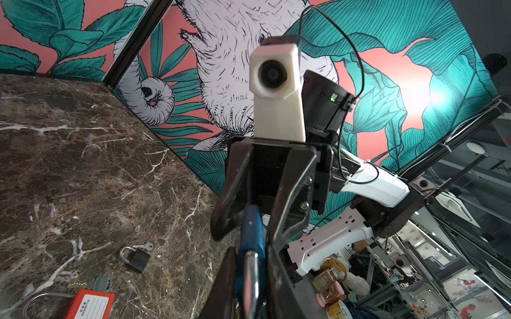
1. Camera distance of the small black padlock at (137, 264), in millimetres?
317 millimetres
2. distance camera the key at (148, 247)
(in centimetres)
36.0 centimetres
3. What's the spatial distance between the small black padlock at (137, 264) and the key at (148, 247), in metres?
0.043 metres
